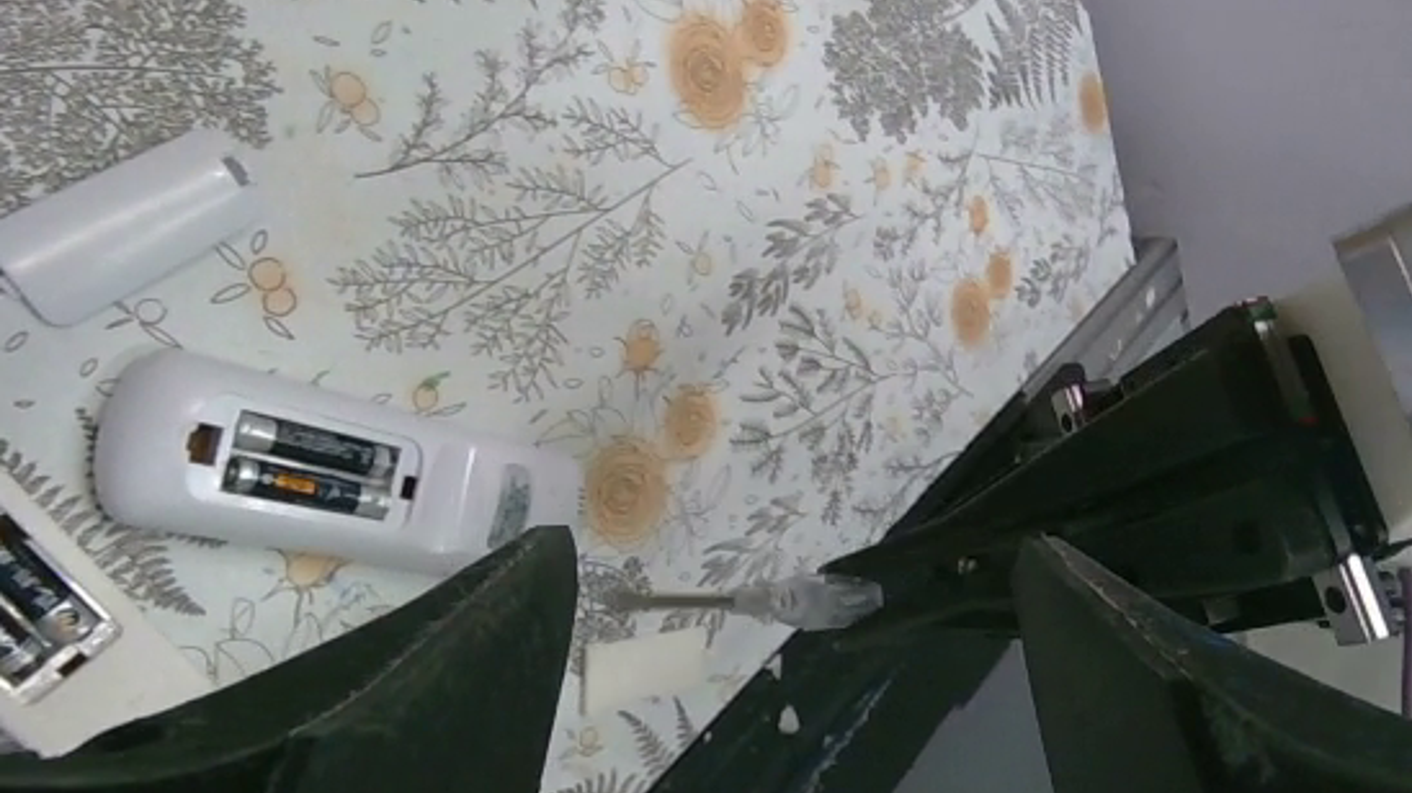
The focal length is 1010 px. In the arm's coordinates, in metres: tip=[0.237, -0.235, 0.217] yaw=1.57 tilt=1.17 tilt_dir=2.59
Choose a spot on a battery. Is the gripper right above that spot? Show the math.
Battery: pixel (313, 446)
Where the gripper would land: (262, 508)
Offset right in the image: about 0.012 m
Offset up in the image: about 0.017 m
Image right, in the arm's axes = (cos(yaw), sin(yaw)) = (cos(1.57), sin(1.57)) = (0.001, 1.000)
Image up, in the arm's axes = (-sin(yaw), cos(yaw)) = (-1.000, 0.001)
Move = offset right * image right + offset up * image up = 0.012 * (0.001, 1.000) + 0.017 * (-1.000, 0.001) = (-0.017, 0.012) m
Goal = tip + move = (0.237, -0.235) + (-0.017, 0.012) = (0.220, -0.223) m
Length of the move = sqrt((-0.017)^2 + 0.012^2) = 0.021 m
Lined up (within 0.02 m)? 0.021 >= 0.02, so no
